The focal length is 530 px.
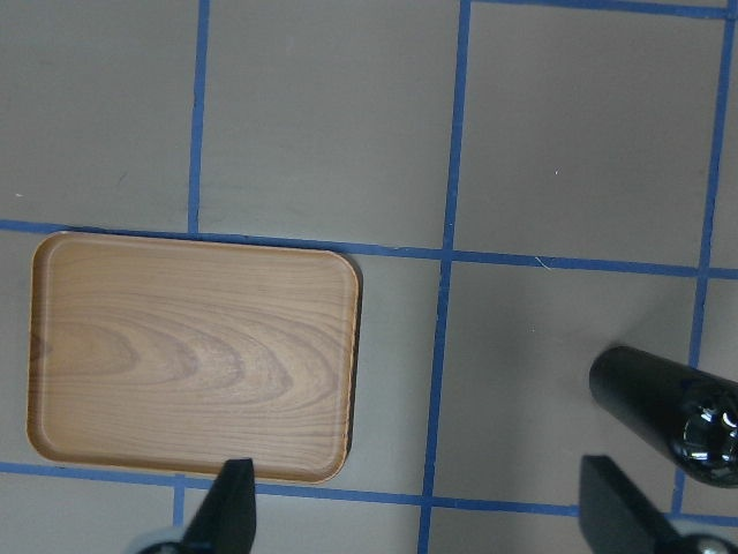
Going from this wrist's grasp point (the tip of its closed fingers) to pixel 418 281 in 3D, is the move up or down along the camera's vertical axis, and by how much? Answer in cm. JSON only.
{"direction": "up", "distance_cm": 5.6}

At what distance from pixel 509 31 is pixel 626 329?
0.301 metres

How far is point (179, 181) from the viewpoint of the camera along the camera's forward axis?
20.01 inches

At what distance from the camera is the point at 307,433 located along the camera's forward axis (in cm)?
51.9

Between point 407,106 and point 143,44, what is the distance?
254 millimetres

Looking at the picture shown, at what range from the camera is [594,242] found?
0.507m

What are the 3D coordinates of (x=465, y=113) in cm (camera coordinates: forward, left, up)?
(50.0, -8.7, 15.5)

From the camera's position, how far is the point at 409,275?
510 millimetres

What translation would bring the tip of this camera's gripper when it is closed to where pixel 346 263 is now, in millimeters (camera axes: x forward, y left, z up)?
(341, 36, 72)

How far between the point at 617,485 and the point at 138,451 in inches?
19.79

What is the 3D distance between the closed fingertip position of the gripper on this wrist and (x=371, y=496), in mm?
396

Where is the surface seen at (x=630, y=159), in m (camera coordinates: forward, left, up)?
(0.501, -0.242, 0.112)

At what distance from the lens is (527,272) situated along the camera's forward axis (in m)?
0.509

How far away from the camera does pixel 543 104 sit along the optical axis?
499mm

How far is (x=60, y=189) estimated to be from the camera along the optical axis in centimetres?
51.0

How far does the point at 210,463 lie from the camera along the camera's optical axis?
20.59 inches

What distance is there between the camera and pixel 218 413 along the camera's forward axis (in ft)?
1.706

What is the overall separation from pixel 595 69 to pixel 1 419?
66.2 cm

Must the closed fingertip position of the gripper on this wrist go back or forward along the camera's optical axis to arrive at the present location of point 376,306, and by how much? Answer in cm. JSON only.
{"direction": "forward", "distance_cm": 35.3}

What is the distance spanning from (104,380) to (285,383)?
0.578ft

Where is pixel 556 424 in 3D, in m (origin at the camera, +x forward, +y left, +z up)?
(0.519, -0.179, -0.141)

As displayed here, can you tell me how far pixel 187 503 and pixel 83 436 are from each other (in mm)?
121
